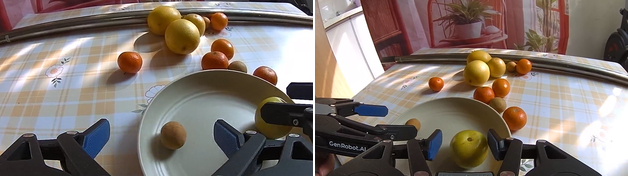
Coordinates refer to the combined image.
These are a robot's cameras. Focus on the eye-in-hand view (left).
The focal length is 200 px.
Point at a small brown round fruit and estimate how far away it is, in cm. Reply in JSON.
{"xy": [173, 135], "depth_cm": 17.8}
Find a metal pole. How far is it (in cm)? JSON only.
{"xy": [71, 27], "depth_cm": 36.1}
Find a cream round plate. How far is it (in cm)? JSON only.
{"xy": [199, 97], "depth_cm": 23.4}
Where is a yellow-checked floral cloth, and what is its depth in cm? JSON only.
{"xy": [32, 87], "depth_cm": 25.2}
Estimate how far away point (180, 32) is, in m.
0.282
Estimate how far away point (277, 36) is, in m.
0.373
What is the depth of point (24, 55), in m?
0.312
